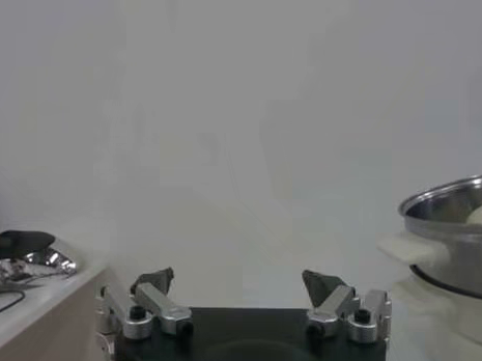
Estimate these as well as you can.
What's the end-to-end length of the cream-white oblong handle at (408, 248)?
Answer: around 3.0 inches
